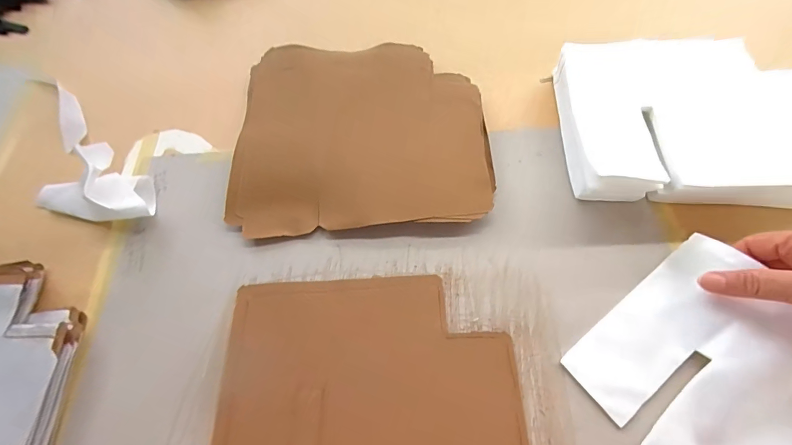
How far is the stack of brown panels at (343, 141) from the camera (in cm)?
39.6
